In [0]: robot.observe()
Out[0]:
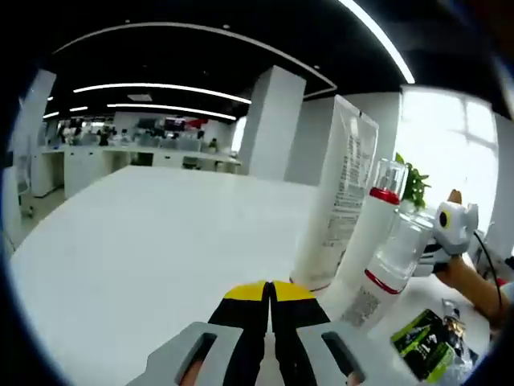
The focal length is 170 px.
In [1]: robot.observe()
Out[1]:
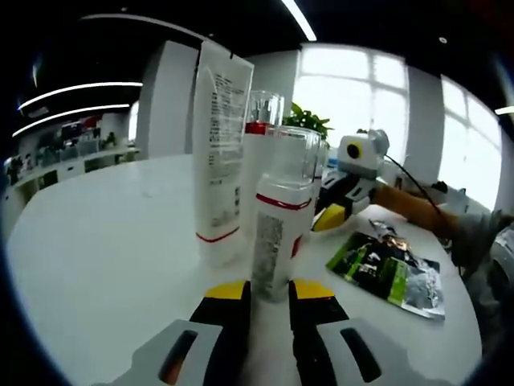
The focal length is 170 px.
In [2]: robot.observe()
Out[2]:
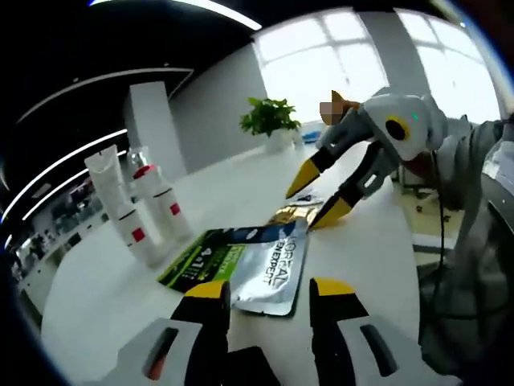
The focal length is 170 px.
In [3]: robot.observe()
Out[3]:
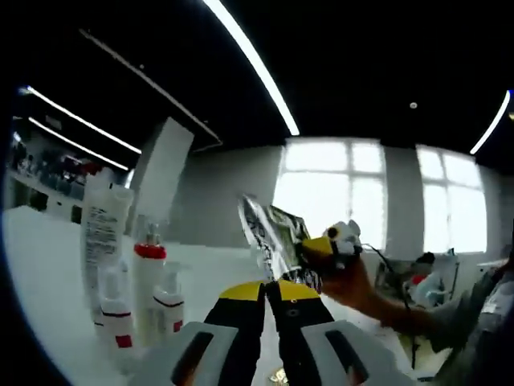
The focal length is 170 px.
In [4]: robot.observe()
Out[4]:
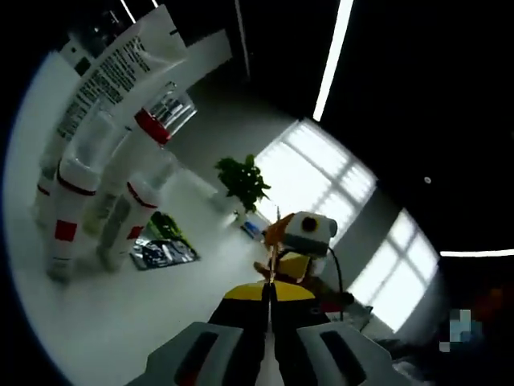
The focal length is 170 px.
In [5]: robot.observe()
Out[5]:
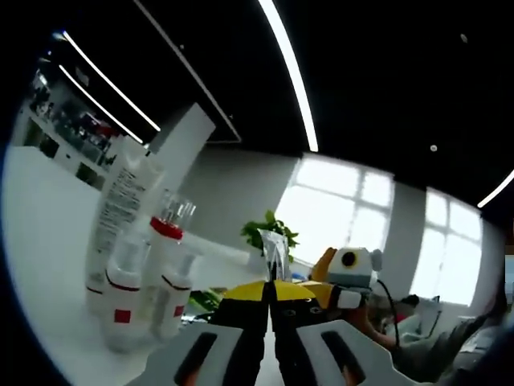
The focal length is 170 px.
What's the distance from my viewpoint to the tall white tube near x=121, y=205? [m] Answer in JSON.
{"value_m": 0.11}
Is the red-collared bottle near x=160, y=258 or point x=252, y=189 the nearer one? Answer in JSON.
{"value": "red-collared bottle near x=160, y=258"}
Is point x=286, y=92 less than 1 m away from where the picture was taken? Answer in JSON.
{"value": false}
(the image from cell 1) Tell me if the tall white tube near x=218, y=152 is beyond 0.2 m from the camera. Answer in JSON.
{"value": false}
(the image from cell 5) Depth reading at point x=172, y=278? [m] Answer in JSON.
{"value_m": 0.14}
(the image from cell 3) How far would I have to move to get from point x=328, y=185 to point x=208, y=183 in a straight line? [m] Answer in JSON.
{"value_m": 2.25}
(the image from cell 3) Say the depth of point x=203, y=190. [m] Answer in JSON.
{"value_m": 3.25}
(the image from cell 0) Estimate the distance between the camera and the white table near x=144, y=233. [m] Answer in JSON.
{"value_m": 0.20}
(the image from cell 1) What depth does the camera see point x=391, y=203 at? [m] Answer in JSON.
{"value_m": 0.28}
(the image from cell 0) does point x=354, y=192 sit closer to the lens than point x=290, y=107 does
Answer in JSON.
{"value": true}
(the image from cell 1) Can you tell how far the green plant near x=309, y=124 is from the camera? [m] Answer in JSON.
{"value_m": 0.90}
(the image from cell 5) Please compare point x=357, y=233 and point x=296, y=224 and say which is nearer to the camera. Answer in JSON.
{"value": "point x=357, y=233"}
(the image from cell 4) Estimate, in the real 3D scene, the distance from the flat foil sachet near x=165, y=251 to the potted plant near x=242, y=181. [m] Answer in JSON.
{"value_m": 0.77}
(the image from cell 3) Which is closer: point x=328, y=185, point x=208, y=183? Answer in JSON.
{"value": "point x=328, y=185"}
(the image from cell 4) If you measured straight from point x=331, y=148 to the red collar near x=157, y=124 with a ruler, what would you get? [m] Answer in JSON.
{"value_m": 2.90}
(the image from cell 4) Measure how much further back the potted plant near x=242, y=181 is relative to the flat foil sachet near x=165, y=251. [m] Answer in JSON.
{"value_m": 0.75}
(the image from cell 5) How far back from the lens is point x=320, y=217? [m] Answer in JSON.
{"value_m": 2.48}
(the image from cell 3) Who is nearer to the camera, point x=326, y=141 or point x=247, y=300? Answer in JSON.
{"value": "point x=247, y=300"}
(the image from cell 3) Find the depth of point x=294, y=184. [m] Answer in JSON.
{"value_m": 2.68}
